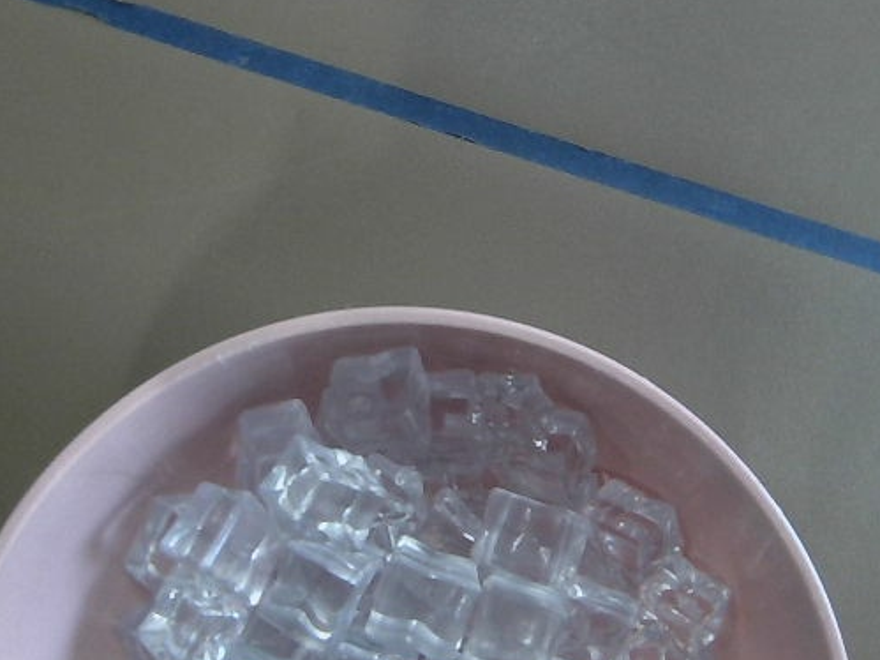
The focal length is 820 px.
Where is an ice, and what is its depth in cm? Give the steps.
Location: (424, 595)
Endpoints: (376, 584), (466, 620)
Apparent span = √((466 - 376)² + (620 - 584)²) = 97 px
True span ≈ 2.6 cm
Depth = focal length × true span / apparent span = 820 × 2.6 / 97 = 22.0 cm
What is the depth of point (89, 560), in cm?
21.8
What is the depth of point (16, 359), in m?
0.275
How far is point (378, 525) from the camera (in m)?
0.221
